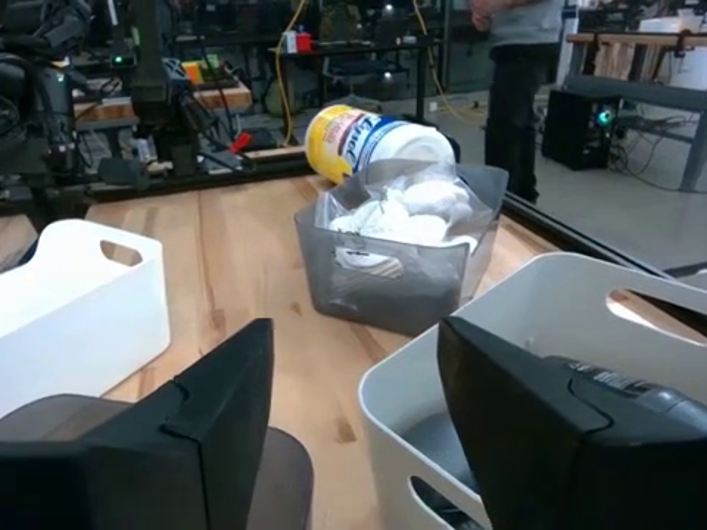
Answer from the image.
Q1. I need to know which of the spot at pixel (694, 361) and the spot at pixel (429, 161) is farther from the camera.
Options: the spot at pixel (694, 361) | the spot at pixel (429, 161)
A1. the spot at pixel (429, 161)

Q2. Can you tell how far the spot at pixel (321, 508) is from the camera?
Options: 9.8 inches | 14.2 inches | 20.6 inches
A2. 9.8 inches

Q3. Not the pixel distance, the real one: how far is the spot at pixel (68, 96) from the spot at pixel (429, 161)?
Options: 27.4 inches | 15.0 inches
A3. 15.0 inches

Q4. Is the camera more than 8 inches away from the spot at pixel (68, 96)?
Options: No | Yes
A4. Yes

Q5. i need the depth for the spot at pixel (688, 358)
Options: 11.2 inches | 6.8 inches
A5. 11.2 inches

Q6. Work out how far the spot at pixel (679, 168) is from the camera's viewpoint.
Options: 245.3 inches | 131.9 inches
A6. 131.9 inches

Q7. What's the spatial distance between the spot at pixel (83, 336) and the spot at pixel (688, 358)?
Options: 9.0 inches | 5.8 inches | 14.2 inches
A7. 14.2 inches

